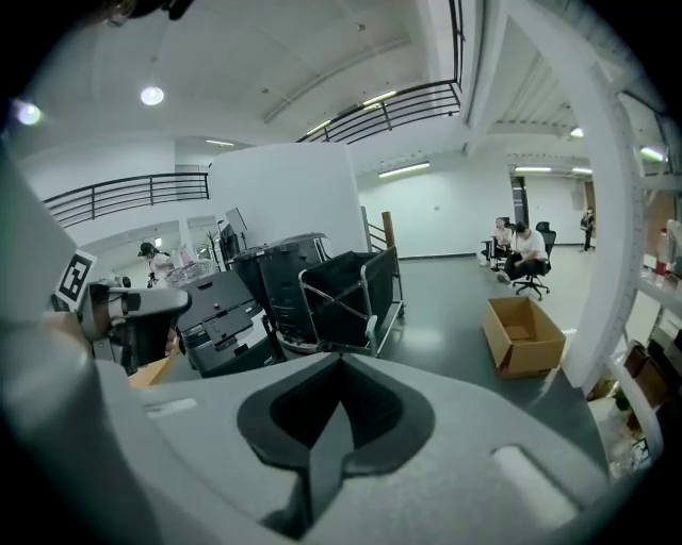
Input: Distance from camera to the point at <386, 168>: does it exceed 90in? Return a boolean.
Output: true
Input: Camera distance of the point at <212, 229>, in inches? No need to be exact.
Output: approx. 136in
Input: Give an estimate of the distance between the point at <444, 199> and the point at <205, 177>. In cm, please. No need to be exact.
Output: approx. 616cm
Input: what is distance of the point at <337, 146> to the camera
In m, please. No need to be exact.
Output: approx. 1.53m
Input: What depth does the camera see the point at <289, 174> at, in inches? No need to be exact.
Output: approx. 72in
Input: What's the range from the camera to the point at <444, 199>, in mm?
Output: approx. 3281mm
